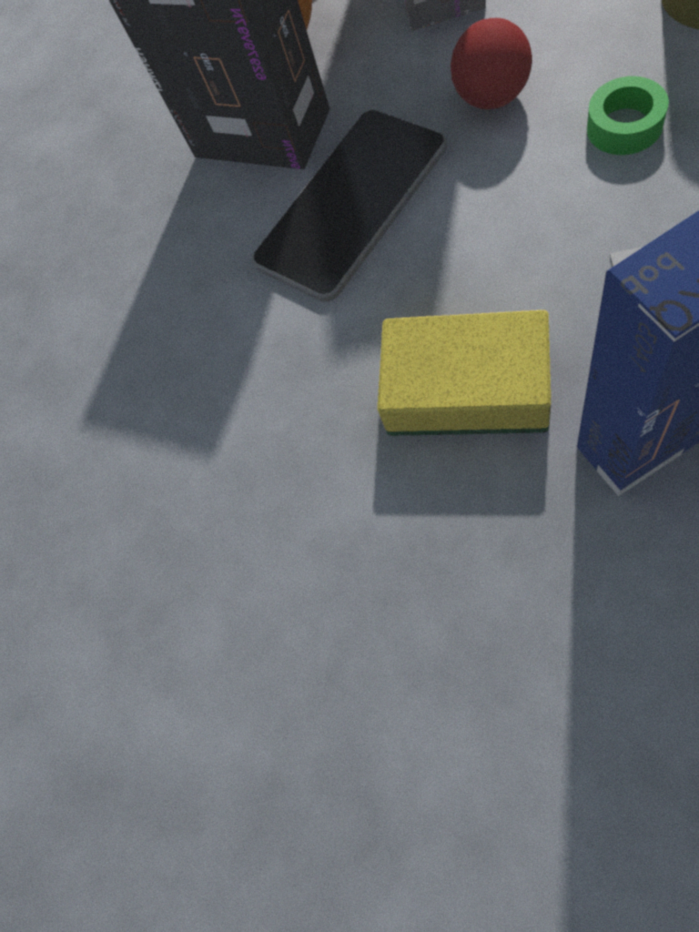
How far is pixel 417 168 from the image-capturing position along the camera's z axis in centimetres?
52.4

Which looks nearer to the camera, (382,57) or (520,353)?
(520,353)

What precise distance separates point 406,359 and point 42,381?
27.8 cm

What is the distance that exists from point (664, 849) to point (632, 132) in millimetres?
425

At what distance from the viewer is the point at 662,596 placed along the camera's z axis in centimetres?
39.3

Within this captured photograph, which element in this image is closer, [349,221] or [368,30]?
[349,221]

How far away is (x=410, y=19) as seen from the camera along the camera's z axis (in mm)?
577

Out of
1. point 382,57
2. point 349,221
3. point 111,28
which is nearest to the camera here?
point 349,221

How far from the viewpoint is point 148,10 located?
462mm

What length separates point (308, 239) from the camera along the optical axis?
522mm

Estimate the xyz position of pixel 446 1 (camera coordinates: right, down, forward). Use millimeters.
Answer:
(75, -359, 568)

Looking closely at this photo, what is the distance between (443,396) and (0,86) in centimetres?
54.8

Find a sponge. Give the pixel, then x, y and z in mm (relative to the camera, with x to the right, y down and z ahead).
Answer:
(465, 374), at (67, -53, 425)

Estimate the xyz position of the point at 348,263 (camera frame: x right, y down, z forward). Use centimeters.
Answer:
(-0.1, -14.0, 50.7)

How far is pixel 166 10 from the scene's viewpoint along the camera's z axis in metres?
0.458

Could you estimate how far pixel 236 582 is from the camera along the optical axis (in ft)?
1.470

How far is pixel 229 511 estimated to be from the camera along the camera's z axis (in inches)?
18.37

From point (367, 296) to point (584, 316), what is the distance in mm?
144
